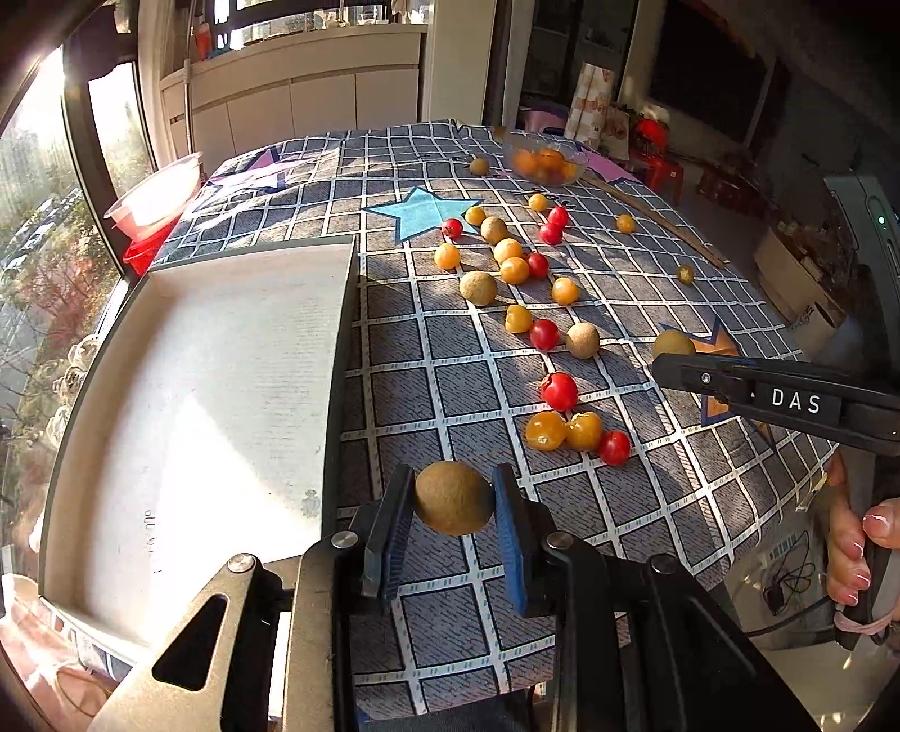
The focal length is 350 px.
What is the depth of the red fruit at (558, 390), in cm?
20.6
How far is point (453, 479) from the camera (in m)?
0.107
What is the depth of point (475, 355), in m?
0.226
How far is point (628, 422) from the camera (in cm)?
20.3
